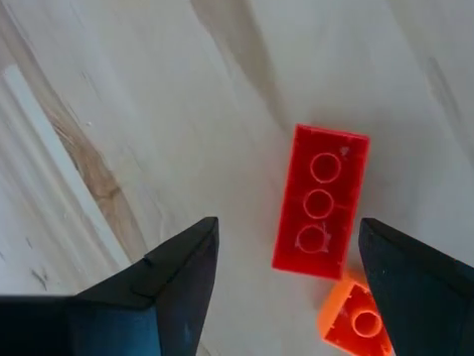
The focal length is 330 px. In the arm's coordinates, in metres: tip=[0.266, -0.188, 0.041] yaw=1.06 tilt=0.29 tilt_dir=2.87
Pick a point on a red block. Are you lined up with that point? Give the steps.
Red block: pixel (320, 199)
Going straight down, the gripper lands at: (294, 217)
Gap right in the picture ≈ 0.011 m
Gap up in the picture ≈ 0.009 m
Picture right, in the arm's axes = (cos(yaw), sin(yaw)) = (cos(1.06), sin(1.06)) = (0.489, 0.872)
Picture up, in the arm's axes = (-sin(yaw), cos(yaw)) = (-0.872, 0.489)
Move = gap right × picture right + gap up × picture up = 0.011 × (0.489, 0.872) + 0.009 × (-0.872, 0.489) = (-0.002, 0.014) m
Target = tip + move = (0.266, -0.188) + (-0.002, 0.014) = (0.264, -0.174) m
Distance to move = √((-0.002)² + 0.014²) = 0.014 m
Lined up (within 0.02 m)? 0.014 < 0.02, so yes
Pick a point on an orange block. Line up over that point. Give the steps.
Orange block: pixel (358, 326)
Going straight down, the gripper lands at: (294, 217)
Gap right in the picture ≈ 0.029 m
Gap up in the picture ≈ -0.049 m
Picture right, in the arm's axes = (cos(yaw), sin(yaw)) = (cos(1.06), sin(1.06)) = (0.489, 0.872)
Picture up, in the arm's axes = (-sin(yaw), cos(yaw)) = (-0.872, 0.489)
Move = gap right × picture right + gap up × picture up = 0.029 × (0.489, 0.872) + (-0.049) × (-0.872, 0.489) = (0.057, 0.001) m
Target = tip + move = (0.266, -0.188) + (0.057, 0.001) = (0.323, -0.187) m
Distance to move = √(0.057² + 0.001²) = 0.057 m
Lined up already (within 0.02 m)? 0.057 ≥ 0.02, so no
